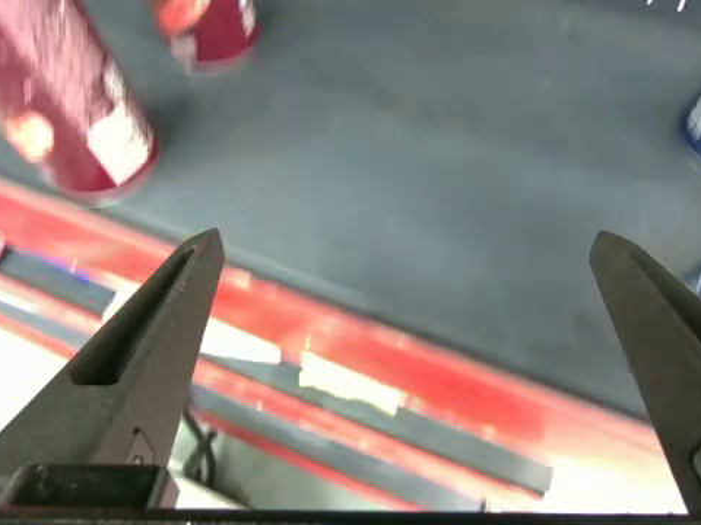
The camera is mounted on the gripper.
In this photo, does the surface at [581, 394] lie less than 10 inches from the point the shot was taken from? Return JSON.
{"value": true}
distance camera the surface at [91, 123]
(Unit: inches) Return JSON.
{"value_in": 9.1}
distance from camera to the surface at [596, 96]? (Unit: inches) Return JSON.
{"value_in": 11.9}
What depth would a depth sensor at the camera report for the surface at [444, 304]? (Unit: inches) Return JSON.
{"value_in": 9.2}
How far away does the surface at [565, 433] sit from the point where this was shot? (Unit: inches) Return JSON.
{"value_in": 8.7}
Estimate depth: the surface at [81, 384]. (Unit: inches) Return JSON.
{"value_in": 3.1}
Estimate the camera's range to the surface at [542, 83]. (Unit: inches) Return JSON.
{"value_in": 12.1}
